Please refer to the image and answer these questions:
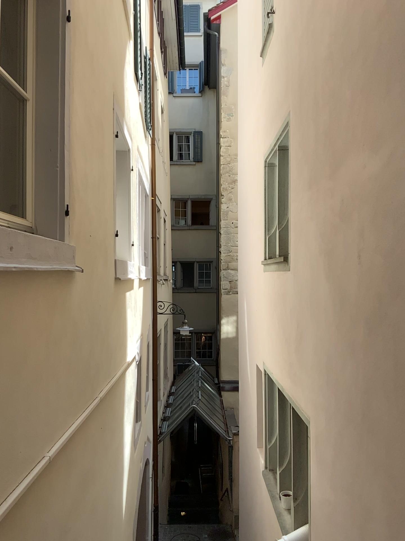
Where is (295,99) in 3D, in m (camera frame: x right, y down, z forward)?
(0.78, -1.43, 3.80)

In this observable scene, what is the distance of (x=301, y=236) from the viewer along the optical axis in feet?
12.1

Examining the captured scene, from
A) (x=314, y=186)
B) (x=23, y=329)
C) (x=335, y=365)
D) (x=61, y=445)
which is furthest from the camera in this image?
(x=314, y=186)

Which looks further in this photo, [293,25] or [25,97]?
[293,25]

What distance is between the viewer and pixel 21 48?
248cm

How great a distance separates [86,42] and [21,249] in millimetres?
1750

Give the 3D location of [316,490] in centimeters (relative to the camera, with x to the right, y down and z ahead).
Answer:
(82, 161, 327)

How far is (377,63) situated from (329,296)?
140 cm

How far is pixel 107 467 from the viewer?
3.80m

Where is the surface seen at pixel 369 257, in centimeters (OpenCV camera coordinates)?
(83, -6, 225)

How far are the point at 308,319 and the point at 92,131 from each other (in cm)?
209

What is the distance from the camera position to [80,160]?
286 cm

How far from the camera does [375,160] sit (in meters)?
2.16

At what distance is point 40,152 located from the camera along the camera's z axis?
2523 mm

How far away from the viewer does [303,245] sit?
3.63 metres

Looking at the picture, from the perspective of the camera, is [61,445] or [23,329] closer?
[23,329]

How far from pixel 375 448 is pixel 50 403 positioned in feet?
5.30

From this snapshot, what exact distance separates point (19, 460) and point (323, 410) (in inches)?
78.4

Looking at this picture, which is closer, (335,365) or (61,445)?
(61,445)

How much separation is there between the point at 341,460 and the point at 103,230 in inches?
87.2

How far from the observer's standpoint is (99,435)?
11.5ft

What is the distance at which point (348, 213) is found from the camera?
2.57 m

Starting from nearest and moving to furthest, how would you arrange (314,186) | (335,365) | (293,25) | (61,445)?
(61,445) → (335,365) → (314,186) → (293,25)
